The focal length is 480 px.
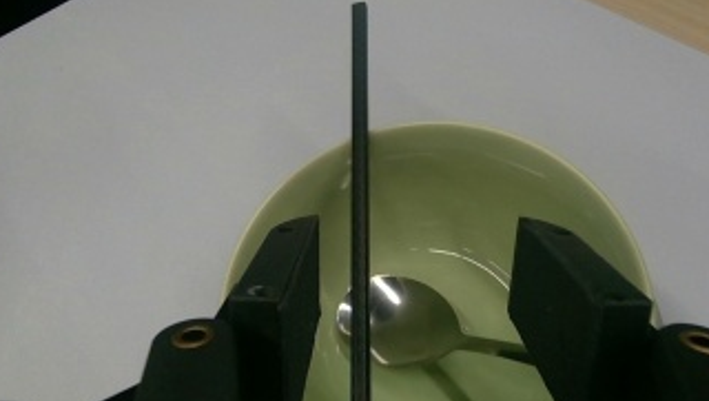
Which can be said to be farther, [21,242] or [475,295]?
[21,242]

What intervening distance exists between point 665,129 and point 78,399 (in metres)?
0.300

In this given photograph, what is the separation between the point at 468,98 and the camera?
0.265 m

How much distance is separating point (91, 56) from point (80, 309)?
18.9 cm

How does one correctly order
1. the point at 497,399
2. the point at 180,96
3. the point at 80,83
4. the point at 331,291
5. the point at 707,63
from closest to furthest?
the point at 497,399
the point at 331,291
the point at 707,63
the point at 180,96
the point at 80,83

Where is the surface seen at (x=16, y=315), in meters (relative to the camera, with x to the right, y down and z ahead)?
(-0.163, 0.056, 0.235)

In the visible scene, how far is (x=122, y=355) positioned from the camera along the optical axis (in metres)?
0.215

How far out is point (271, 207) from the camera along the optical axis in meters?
0.162

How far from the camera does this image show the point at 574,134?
0.792ft

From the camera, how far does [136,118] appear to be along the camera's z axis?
29.5 cm

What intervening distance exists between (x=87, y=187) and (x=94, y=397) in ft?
0.389

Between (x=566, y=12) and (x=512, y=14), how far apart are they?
0.102ft

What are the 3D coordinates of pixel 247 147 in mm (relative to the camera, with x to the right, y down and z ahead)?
(-59, -29, 270)

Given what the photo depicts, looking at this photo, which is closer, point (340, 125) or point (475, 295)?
point (475, 295)

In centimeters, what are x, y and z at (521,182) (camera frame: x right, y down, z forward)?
(5.7, -0.6, 16.4)

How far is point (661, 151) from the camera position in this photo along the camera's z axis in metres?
0.228

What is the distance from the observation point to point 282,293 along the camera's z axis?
0.073 m

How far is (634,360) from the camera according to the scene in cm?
6.9

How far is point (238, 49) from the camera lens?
316mm

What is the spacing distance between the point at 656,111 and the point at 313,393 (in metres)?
0.216

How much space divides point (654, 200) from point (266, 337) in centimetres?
20.9

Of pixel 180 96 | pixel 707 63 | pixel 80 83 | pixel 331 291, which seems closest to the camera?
pixel 331 291

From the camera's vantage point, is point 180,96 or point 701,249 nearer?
point 701,249
